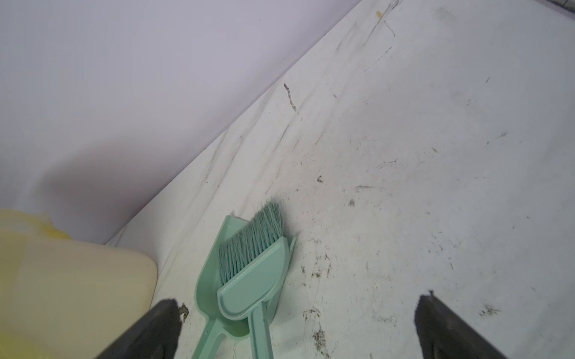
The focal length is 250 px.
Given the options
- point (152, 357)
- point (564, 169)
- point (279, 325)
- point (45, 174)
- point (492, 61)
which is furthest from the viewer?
point (45, 174)

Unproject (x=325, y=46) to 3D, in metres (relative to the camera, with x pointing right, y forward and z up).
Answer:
(0.063, 0.406, 0.207)

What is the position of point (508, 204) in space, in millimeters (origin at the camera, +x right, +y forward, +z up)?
(185, 208, -19)

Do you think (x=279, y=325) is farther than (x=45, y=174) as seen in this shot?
No

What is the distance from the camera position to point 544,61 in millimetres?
219

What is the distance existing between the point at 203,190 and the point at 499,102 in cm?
45.6

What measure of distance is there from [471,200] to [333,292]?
0.526 feet

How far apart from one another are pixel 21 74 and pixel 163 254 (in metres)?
0.349

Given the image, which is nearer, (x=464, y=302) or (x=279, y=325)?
(x=464, y=302)

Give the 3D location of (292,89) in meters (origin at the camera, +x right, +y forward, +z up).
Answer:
(0.009, 0.425, 0.145)

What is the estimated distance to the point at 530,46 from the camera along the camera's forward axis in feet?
0.751

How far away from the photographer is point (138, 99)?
1.493 ft

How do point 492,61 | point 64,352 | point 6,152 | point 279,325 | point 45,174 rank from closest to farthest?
1. point 492,61
2. point 279,325
3. point 64,352
4. point 6,152
5. point 45,174

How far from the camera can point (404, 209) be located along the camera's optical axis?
258 millimetres

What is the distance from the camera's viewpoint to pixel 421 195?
0.252 meters

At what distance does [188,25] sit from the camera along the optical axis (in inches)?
15.15

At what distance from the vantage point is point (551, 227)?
0.618ft

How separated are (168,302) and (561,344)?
0.248 metres

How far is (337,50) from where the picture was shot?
0.388 meters

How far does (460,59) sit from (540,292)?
0.217 meters

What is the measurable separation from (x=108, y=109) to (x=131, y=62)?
10.4 cm

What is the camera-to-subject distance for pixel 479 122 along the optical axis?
23.8cm
